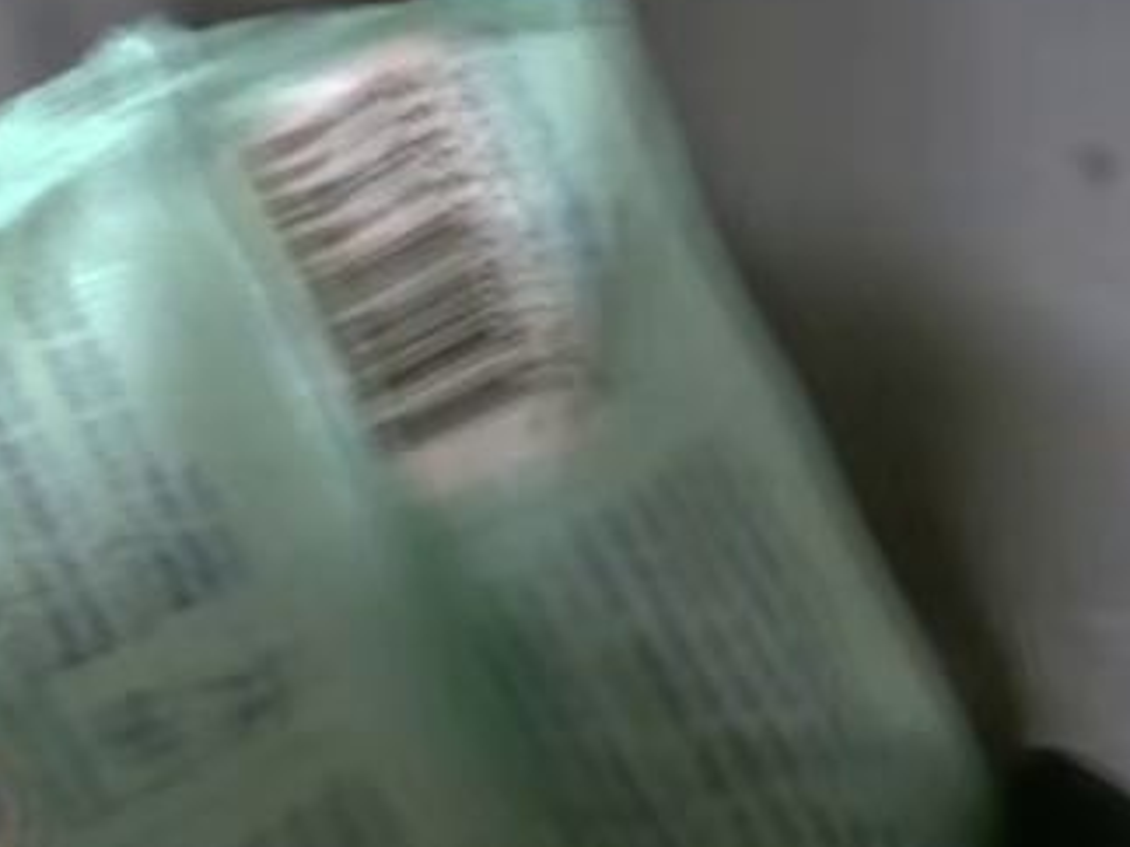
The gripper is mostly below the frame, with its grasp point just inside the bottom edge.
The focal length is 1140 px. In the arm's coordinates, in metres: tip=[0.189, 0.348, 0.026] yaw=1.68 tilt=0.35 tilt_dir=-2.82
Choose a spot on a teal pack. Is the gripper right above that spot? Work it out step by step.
Teal pack: at (232, 495)
Going straight down, the gripper lands at: (455, 817)
Gap right in the image ≈ -0.012 m
Gap up in the image ≈ 0.031 m
Image right, in the arm's axes = (cos(yaw), sin(yaw)) = (cos(1.68), sin(1.68)) = (-0.109, 0.994)
Image up, in the arm's axes = (-sin(yaw), cos(yaw)) = (-0.994, -0.109)
Move = gap right × image right + gap up × image up = -0.012 × (-0.109, 0.994) + 0.031 × (-0.994, -0.109) = (-0.030, -0.015) m
New position = tip + move = (0.189, 0.348) + (-0.030, -0.015) = (0.159, 0.333) m
Length of the move = √((-0.030)² + (-0.015)²) = 0.034 m
Lined up (within 0.02 m)? 0.034 ≥ 0.02, so no
